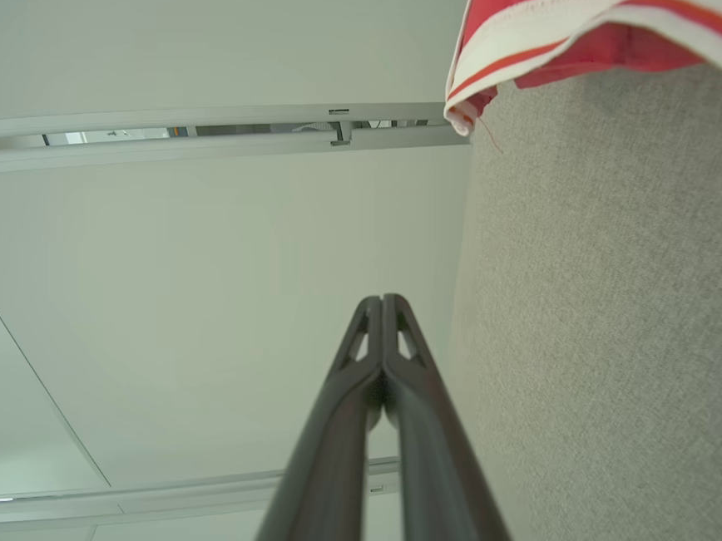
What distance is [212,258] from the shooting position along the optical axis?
0.86 m

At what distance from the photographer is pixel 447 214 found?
855 mm

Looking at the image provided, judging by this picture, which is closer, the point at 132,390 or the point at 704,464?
the point at 704,464

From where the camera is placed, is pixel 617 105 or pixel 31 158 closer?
pixel 617 105

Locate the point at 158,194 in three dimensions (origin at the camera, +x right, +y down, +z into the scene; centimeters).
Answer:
(-38.1, -14.4, 77.3)

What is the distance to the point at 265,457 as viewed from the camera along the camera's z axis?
3.948 feet

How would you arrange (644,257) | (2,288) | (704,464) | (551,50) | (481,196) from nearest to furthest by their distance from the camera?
1. (551,50)
2. (704,464)
3. (644,257)
4. (481,196)
5. (2,288)

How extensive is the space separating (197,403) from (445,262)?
2.397ft

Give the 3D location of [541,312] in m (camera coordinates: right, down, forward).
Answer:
(0.124, 0.029, 0.278)

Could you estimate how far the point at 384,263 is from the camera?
35.65 inches

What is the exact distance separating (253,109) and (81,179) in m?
0.34

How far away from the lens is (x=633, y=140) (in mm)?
188

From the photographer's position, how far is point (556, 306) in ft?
0.85

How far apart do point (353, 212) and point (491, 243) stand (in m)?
0.50

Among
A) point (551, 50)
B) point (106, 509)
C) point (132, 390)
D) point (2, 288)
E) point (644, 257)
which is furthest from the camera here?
point (106, 509)

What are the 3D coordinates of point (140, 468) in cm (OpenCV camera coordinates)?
(-63.2, 56.9, 116.5)

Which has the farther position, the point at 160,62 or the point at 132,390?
the point at 132,390

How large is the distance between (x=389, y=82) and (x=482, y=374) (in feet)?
1.76

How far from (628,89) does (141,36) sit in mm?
710

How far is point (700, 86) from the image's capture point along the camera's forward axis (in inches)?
5.97

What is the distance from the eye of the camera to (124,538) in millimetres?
1142

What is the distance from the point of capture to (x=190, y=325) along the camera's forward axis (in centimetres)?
93.8

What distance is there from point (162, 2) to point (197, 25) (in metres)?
0.06
